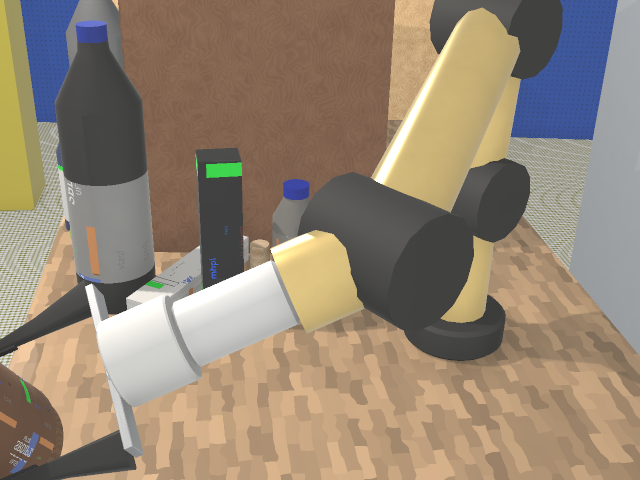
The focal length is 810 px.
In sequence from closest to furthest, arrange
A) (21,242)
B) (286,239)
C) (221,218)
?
(221,218) → (286,239) → (21,242)

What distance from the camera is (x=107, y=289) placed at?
89.2 cm

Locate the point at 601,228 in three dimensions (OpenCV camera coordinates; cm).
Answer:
(86.6, -3.5, 250.1)

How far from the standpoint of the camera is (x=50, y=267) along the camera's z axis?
1001 mm

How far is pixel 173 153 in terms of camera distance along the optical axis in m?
0.984

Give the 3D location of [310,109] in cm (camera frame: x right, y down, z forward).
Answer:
(-1.1, -15.4, 96.1)

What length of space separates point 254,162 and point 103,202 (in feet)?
0.696

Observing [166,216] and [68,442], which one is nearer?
[68,442]

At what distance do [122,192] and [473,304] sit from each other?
0.382 metres

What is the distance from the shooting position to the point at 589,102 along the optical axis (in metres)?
4.197

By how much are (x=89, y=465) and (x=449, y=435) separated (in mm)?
350

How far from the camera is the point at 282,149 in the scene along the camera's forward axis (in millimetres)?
983

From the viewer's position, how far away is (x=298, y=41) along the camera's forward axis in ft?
3.037

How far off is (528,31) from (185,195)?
0.478m

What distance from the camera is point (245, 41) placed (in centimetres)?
92.5

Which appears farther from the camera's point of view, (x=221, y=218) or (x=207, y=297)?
(x=221, y=218)

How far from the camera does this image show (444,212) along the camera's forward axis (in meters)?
0.508
